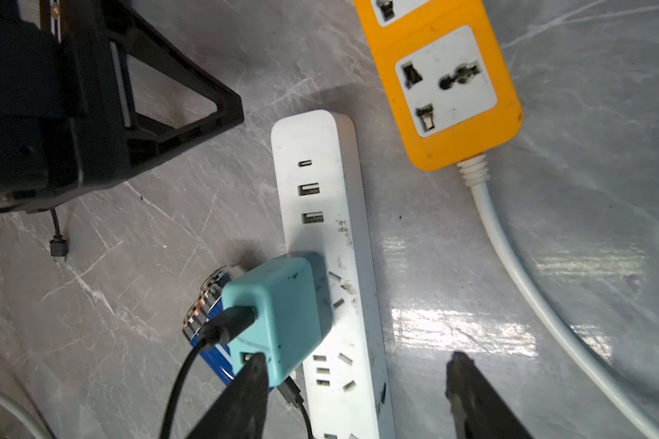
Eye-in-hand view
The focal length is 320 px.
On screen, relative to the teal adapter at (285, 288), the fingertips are lower.
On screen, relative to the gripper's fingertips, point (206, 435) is lower.
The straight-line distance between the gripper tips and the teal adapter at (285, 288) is 5.4 cm.
